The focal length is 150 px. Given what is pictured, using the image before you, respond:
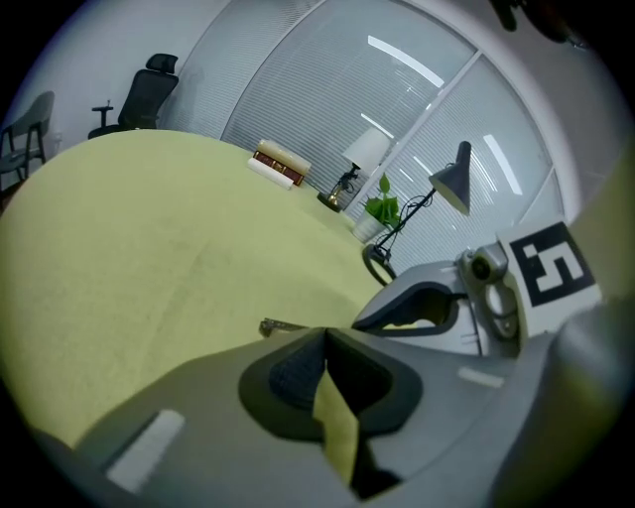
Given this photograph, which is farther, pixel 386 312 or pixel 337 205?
pixel 337 205

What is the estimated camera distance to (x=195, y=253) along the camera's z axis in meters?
0.134

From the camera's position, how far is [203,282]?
12.0cm

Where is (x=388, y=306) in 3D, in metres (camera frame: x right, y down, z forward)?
(0.061, 0.048, 0.124)

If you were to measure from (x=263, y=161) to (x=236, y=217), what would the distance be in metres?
0.441

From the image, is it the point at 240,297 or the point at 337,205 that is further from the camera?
the point at 337,205

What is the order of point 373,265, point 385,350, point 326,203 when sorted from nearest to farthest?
point 385,350, point 373,265, point 326,203

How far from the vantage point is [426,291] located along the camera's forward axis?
11.8 centimetres

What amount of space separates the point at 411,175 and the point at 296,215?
79.1 centimetres

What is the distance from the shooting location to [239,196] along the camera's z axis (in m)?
0.268

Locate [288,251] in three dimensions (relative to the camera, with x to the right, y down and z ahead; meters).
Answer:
(-0.051, -0.002, 0.235)

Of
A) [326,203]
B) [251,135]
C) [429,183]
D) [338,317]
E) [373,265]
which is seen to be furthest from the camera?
[251,135]

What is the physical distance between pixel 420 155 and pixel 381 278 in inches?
32.16

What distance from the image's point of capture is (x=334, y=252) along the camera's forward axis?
0.336 meters

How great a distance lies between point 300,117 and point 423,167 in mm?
787

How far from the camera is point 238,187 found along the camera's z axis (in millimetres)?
294

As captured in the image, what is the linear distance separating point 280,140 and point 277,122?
0.409ft

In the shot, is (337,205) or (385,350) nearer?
(385,350)

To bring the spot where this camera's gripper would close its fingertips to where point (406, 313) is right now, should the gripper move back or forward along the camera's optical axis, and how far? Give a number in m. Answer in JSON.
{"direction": "forward", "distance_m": 0.023}

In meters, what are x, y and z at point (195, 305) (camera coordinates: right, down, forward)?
(-0.106, 0.045, 0.102)

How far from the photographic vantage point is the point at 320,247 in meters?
0.313

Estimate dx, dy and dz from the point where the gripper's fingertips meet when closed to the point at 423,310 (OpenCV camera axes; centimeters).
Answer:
(9.9, 0.6, 2.3)

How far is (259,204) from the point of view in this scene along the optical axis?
29.0cm

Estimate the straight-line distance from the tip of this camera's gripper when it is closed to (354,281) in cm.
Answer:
19.4

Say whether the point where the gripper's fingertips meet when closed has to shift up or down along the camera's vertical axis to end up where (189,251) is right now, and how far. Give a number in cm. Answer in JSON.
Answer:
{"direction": "up", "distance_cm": 5.5}

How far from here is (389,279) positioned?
0.435m

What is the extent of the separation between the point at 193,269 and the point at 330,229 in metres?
0.357
